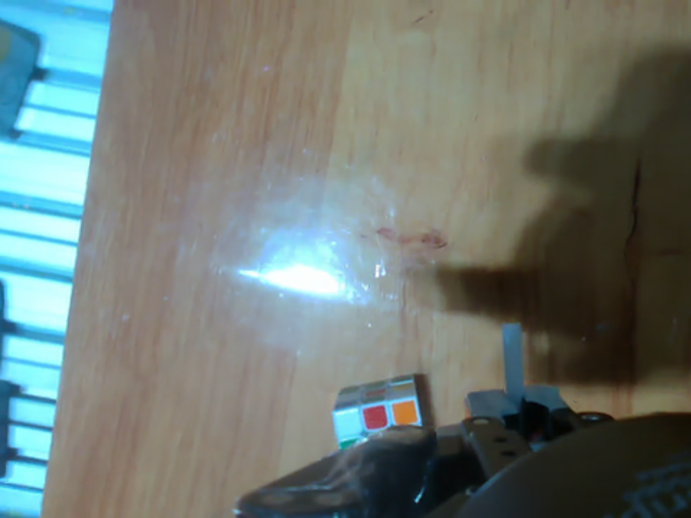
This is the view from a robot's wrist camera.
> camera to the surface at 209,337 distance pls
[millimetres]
477 millimeters
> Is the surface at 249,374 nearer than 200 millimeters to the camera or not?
no
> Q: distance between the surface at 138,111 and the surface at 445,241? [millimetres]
233 millimeters
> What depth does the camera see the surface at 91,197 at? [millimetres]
477 millimeters
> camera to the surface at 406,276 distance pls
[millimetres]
463 millimeters
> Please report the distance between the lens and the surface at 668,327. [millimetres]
450 millimeters
